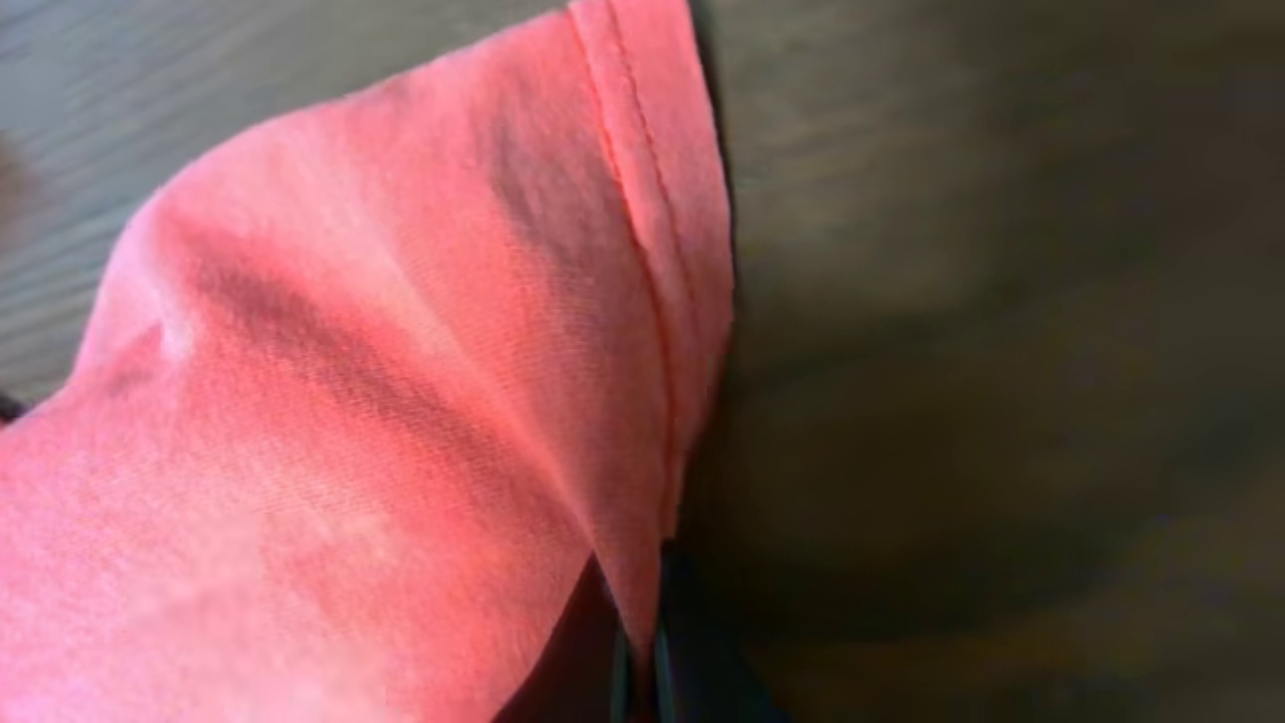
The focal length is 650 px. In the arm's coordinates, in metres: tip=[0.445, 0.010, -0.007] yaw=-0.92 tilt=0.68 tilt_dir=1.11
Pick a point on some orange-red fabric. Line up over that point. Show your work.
Orange-red fabric: pixel (368, 422)
Going straight down, the gripper lands at: (645, 592)
Offset right in the picture: about -0.046 m
Offset up in the picture: about 0.026 m
Picture right, in the arm's axes = (cos(yaw), sin(yaw)) = (cos(-0.92), sin(-0.92)) = (0.606, -0.796)
Picture up, in the arm's axes = (-sin(yaw), cos(yaw)) = (0.796, 0.606)
Move = offset right * picture right + offset up * picture up = -0.046 * (0.606, -0.796) + 0.026 * (0.796, 0.606) = (-0.007, 0.052) m
Target = tip + move = (0.445, 0.010) + (-0.007, 0.052) = (0.438, 0.062) m
Length of the move = sqrt((-0.007)^2 + 0.052^2) = 0.052 m
Lined up to begin with (within 0.02 m)? 0.052 >= 0.02, so no
